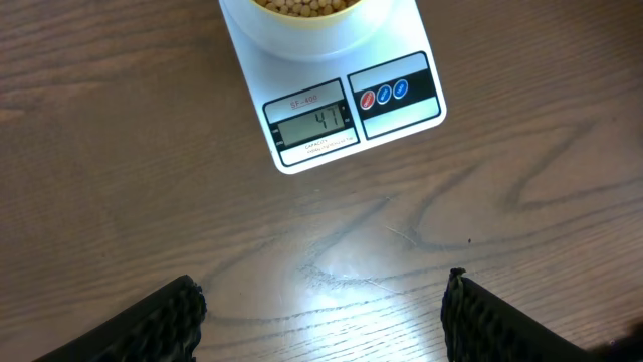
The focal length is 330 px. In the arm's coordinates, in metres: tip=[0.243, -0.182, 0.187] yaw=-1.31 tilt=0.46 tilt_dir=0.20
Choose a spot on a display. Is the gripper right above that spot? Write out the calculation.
Display: pixel (323, 121)
Spot straight below the gripper: (316, 219)
Gap right in the image ≈ 0.004 m
Gap up in the image ≈ 0.084 m
Image right, in the arm's axes = (cos(yaw), sin(yaw)) = (cos(-1.31), sin(-1.31)) = (0.258, -0.966)
Image up, in the arm's axes = (-sin(yaw), cos(yaw)) = (0.966, 0.258)
Move = gap right × image right + gap up × image up = 0.004 × (0.258, -0.966) + 0.084 × (0.966, 0.258) = (0.082, 0.018) m
Target = tip + move = (0.243, -0.182) + (0.082, 0.018) = (0.325, -0.164) m
Length of the move = √(0.082² + 0.018²) = 0.084 m
Lined up (within 0.02 m)? 0.084 ≥ 0.02, so no
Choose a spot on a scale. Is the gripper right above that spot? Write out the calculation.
Scale: pixel (347, 97)
Spot straight below the gripper: (316, 219)
Gap right in the image ≈ 0.023 m
Gap up in the image ≈ 0.102 m
Image right, in the arm's axes = (cos(yaw), sin(yaw)) = (cos(-1.31), sin(-1.31)) = (0.258, -0.966)
Image up, in the arm's axes = (-sin(yaw), cos(yaw)) = (0.966, 0.258)
Move = gap right × image right + gap up × image up = 0.023 × (0.258, -0.966) + 0.102 × (0.966, 0.258) = (0.104, 0.004) m
Target = tip + move = (0.243, -0.182) + (0.104, 0.004) = (0.347, -0.178) m
Length of the move = √(0.104² + 0.004²) = 0.104 m
Lined up (within 0.02 m)? 0.104 ≥ 0.02, so no
